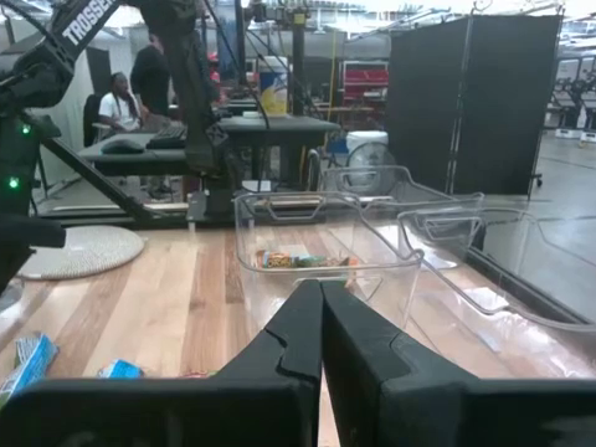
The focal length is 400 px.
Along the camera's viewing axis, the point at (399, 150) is 13.2 ft out.
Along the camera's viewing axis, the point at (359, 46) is 12.8 ft out.
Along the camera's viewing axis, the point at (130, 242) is 2.1 ft out.
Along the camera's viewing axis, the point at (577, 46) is 14.7 ft out.
